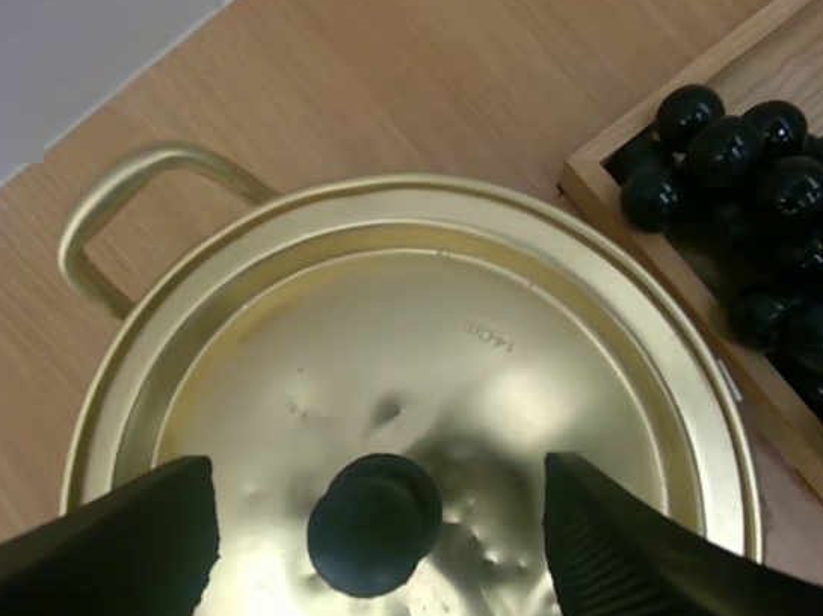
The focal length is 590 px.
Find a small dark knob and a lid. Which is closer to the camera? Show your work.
Small dark knob: at (375, 524), depth ≈ 11.6 cm
Lid: at (441, 323), depth ≈ 15.1 cm
Comparison: 11.6 < 15.1
Answer: small dark knob
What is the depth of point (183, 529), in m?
0.104
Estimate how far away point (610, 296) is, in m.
0.144
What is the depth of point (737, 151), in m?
0.162
